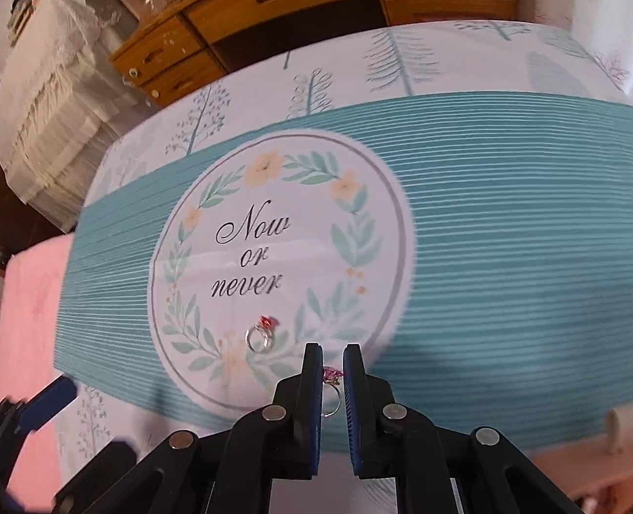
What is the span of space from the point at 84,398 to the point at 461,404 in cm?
33.5

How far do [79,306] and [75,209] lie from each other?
1598mm

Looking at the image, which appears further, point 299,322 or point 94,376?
point 94,376

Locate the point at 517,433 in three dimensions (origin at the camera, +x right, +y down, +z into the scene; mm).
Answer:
(95, 81, 99)

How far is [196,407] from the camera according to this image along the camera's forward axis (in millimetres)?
165

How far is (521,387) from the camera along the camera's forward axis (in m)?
0.11

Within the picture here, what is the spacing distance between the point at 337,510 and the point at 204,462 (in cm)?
10.2

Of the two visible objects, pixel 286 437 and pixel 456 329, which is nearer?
pixel 286 437

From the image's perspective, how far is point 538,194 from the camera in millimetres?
135

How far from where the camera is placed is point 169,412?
0.17 metres

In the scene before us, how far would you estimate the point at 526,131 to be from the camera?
151mm

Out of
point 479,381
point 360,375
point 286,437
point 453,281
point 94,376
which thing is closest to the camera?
point 286,437

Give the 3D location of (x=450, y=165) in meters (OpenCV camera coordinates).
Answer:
(0.080, -0.057, 0.162)

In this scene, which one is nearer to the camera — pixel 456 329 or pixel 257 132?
pixel 456 329

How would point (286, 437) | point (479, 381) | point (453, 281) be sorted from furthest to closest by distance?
point (453, 281) > point (479, 381) > point (286, 437)

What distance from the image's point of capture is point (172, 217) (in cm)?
23.7

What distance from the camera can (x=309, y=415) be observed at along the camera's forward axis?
76mm

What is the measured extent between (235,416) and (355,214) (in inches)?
5.44

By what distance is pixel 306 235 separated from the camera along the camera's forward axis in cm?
17.9

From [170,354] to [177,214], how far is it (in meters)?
0.12

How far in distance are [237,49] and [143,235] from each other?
745 millimetres

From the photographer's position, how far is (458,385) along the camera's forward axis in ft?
0.39

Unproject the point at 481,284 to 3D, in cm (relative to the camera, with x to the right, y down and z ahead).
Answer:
(8.2, 1.3, 13.3)
